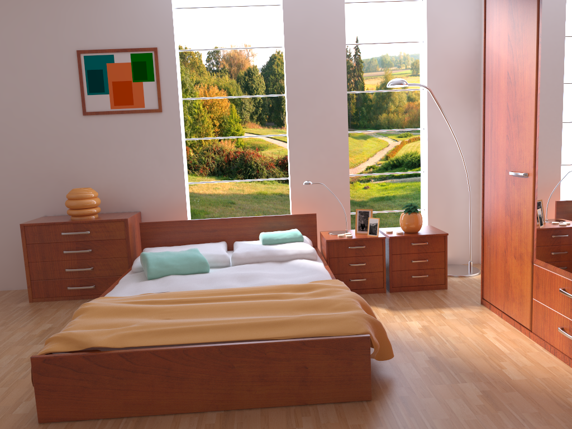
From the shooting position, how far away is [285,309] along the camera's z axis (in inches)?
95.0

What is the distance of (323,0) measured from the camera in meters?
4.05

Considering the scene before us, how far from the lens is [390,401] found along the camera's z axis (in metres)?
2.15

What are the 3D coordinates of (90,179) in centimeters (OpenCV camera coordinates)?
(-163, -30, 415)

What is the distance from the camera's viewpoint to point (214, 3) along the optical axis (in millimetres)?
5977

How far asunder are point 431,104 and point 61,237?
126 inches

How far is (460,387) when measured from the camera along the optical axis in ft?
7.34

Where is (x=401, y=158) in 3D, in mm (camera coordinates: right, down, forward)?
(1424, -693, 6114)

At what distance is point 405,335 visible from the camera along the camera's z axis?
2.87 m

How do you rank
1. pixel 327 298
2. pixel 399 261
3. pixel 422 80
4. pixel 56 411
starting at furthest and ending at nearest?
pixel 422 80 > pixel 399 261 > pixel 327 298 > pixel 56 411

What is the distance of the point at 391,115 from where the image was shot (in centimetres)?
607

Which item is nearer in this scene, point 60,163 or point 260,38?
point 60,163

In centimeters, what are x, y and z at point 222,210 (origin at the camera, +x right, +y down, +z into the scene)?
(-81, -5, 631)

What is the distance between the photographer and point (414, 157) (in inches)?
239

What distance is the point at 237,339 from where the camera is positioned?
6.97 feet

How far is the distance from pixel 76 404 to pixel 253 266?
4.97ft

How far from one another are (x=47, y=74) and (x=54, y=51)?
191mm

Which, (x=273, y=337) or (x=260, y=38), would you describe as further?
(x=260, y=38)

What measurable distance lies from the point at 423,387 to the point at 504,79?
182 cm

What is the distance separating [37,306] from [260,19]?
164 inches

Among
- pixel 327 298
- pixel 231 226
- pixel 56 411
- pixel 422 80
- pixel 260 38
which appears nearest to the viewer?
pixel 56 411

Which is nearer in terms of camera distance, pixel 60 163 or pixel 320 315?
pixel 320 315

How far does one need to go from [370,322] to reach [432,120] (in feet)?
8.15
